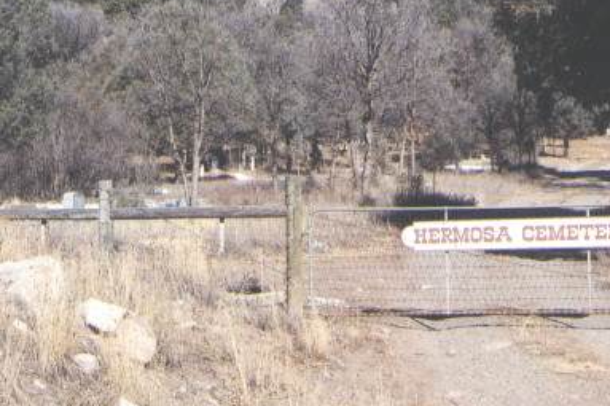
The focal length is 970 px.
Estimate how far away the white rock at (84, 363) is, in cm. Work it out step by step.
Opposite edges: (73, 361), (99, 361)
Physical size ≈ 18.9 cm
Size in pixels = 99 - 73 = 26 px
Distance from the camera = focal length × physical size / size in pixels = 970 × 18.9 / 26 = 705.1 cm
